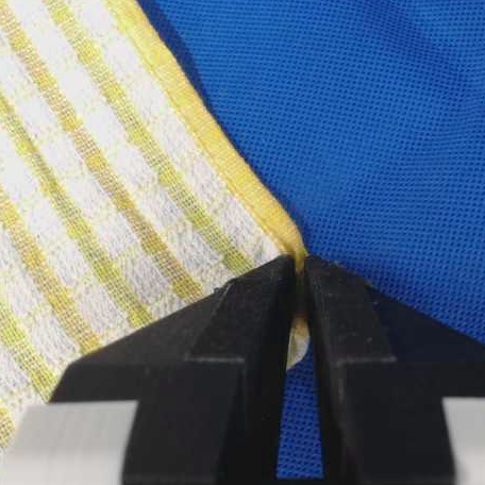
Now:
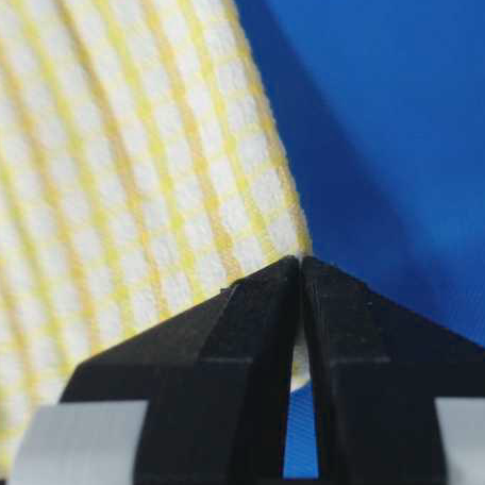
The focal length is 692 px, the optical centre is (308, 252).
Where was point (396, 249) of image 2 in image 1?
out of view
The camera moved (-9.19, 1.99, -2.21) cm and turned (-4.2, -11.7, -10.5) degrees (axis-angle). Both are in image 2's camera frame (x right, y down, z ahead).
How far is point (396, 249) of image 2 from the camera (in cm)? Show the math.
Same point in image 1: out of view, so can't triangulate
Depth by eye ~ 20.7 cm
